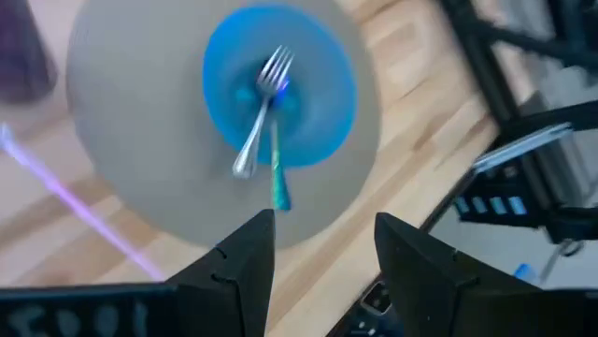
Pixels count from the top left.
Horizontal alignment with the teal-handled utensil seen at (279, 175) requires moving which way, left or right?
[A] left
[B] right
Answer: A
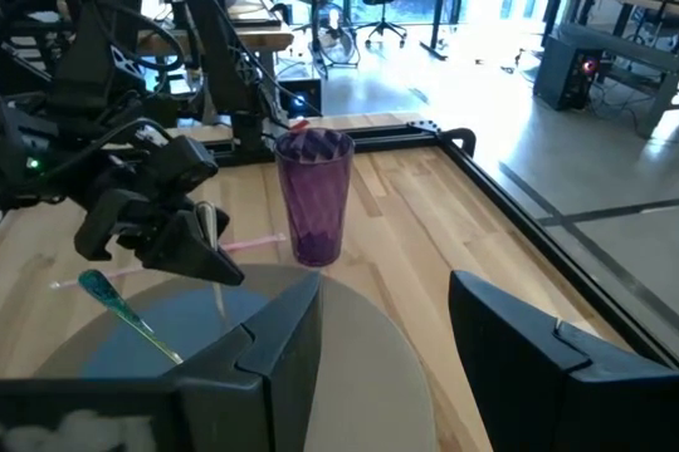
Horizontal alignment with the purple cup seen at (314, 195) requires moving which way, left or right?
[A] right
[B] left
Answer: B
